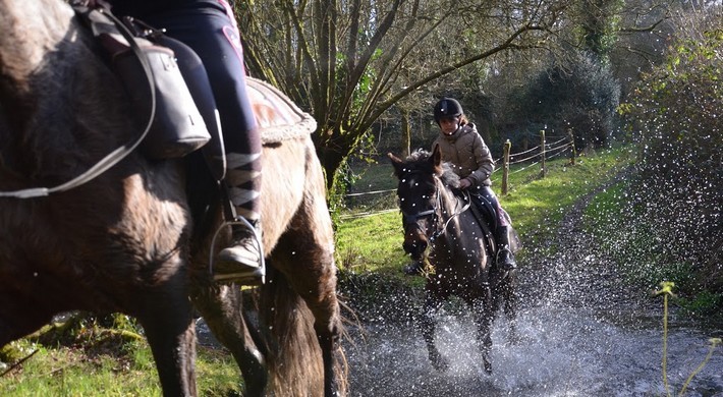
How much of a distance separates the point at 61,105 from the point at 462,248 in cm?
493

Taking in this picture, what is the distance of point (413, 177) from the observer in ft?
21.7

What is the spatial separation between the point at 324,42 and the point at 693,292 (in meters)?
5.45

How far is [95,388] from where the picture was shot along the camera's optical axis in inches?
182

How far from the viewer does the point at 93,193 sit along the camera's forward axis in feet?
8.46

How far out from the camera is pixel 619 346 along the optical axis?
23.7 ft

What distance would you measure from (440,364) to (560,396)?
49.9 inches

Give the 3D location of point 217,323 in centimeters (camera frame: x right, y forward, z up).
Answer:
(-87, 452, -75)

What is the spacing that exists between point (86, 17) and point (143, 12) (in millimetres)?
523

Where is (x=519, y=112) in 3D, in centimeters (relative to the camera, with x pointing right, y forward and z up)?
(703, 3331, 382)

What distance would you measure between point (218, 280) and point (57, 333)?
3.10 meters

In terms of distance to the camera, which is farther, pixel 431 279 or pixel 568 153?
pixel 568 153

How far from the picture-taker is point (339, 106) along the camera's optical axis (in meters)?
9.85

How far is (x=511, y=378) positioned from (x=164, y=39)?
15.4 ft

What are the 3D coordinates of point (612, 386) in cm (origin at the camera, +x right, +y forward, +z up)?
(202, 603, -151)

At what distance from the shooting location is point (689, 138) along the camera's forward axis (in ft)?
33.7

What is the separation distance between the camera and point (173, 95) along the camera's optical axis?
2.81 metres

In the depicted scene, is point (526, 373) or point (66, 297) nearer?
point (66, 297)

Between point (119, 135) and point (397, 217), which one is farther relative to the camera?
point (397, 217)

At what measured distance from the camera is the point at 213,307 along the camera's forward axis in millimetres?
4504

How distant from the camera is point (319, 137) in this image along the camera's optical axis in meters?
9.64

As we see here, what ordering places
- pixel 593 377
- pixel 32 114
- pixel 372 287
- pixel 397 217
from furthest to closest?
pixel 397 217
pixel 372 287
pixel 593 377
pixel 32 114

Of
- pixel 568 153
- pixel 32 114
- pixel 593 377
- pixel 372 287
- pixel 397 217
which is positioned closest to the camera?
pixel 32 114
